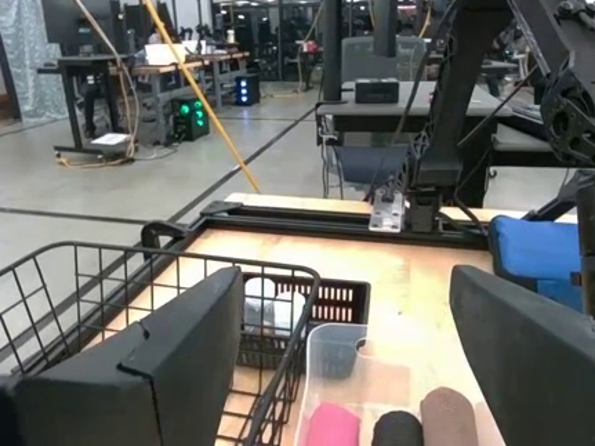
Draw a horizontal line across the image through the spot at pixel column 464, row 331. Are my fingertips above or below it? above
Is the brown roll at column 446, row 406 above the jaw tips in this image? no
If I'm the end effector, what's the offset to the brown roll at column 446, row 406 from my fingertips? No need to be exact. 9 cm right, 20 cm down, 16 cm forward
